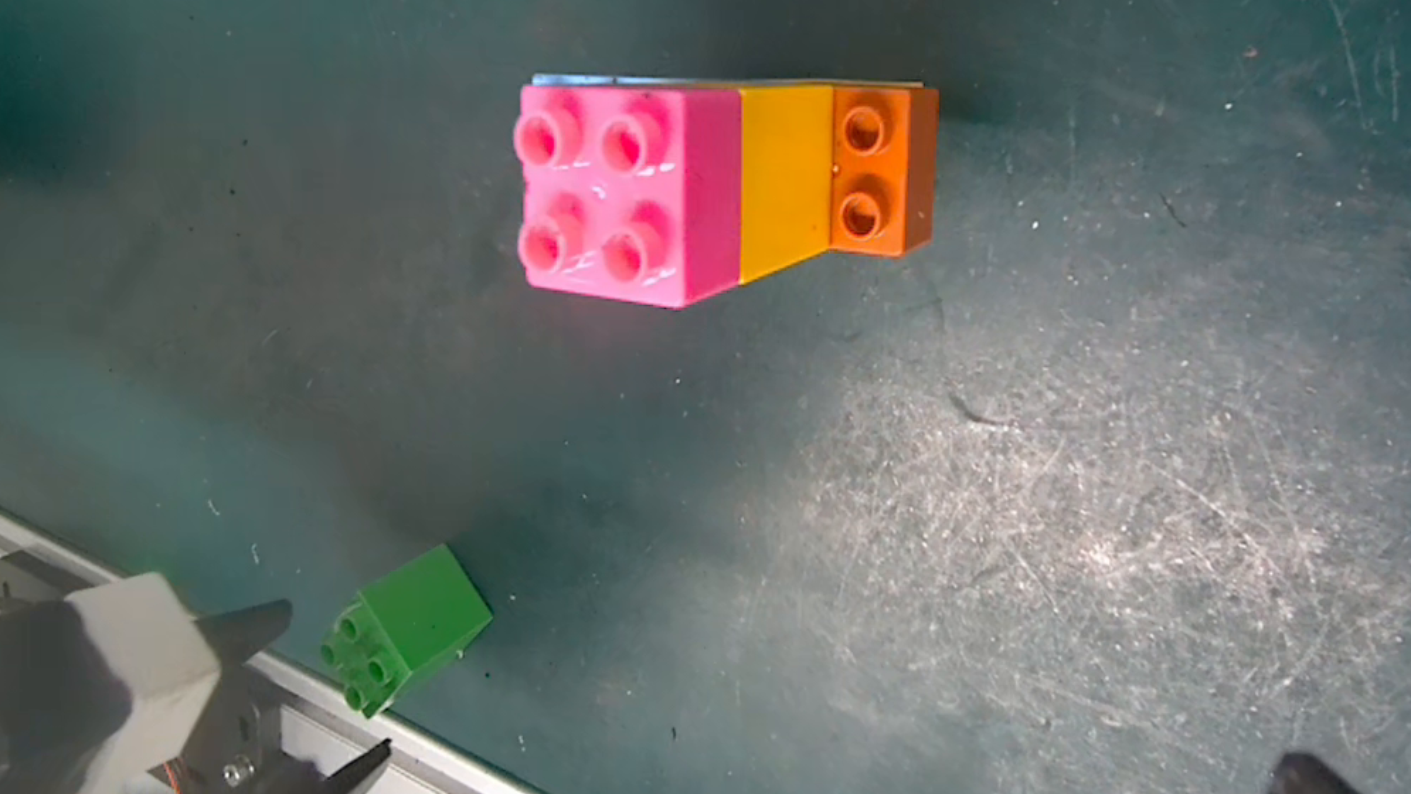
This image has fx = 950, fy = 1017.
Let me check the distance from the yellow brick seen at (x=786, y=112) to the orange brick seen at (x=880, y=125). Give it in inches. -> 1.0 in
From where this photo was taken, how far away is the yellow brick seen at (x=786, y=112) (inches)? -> 7.0 in
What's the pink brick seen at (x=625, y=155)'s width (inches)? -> 1.4 in
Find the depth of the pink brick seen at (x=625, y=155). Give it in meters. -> 0.154 m
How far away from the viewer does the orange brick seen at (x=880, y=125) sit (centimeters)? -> 19.5 cm
